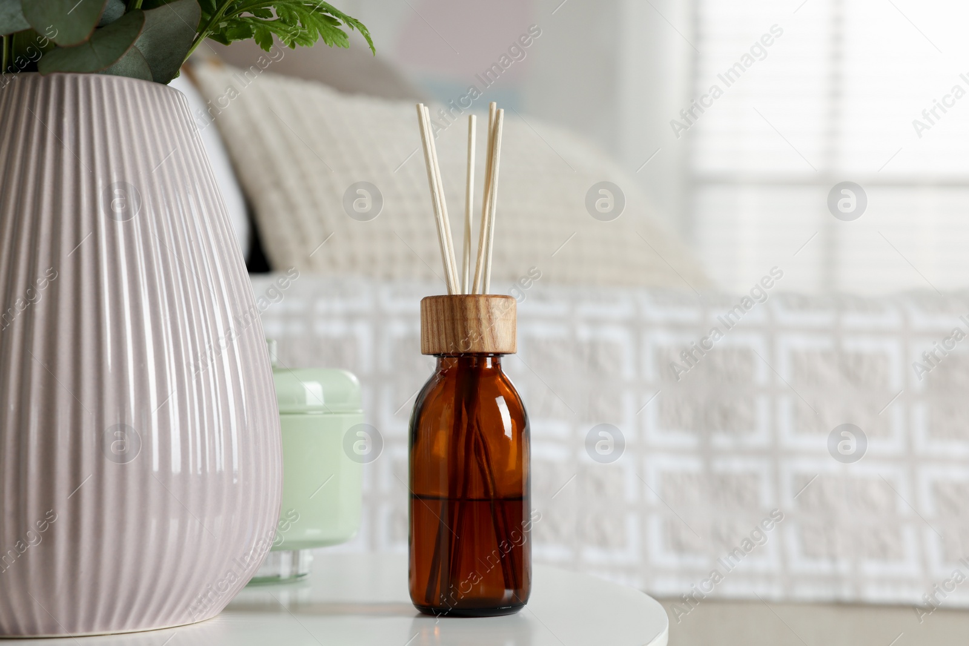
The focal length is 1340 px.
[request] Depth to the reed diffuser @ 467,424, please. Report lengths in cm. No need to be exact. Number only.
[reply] 59
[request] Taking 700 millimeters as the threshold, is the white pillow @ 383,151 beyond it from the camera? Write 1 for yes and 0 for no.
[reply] 1
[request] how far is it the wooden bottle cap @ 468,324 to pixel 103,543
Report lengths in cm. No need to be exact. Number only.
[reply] 18
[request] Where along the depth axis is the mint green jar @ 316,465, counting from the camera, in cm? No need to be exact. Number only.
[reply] 68
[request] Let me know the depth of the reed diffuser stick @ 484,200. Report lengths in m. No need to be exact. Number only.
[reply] 0.62
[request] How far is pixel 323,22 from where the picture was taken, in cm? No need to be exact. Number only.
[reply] 60
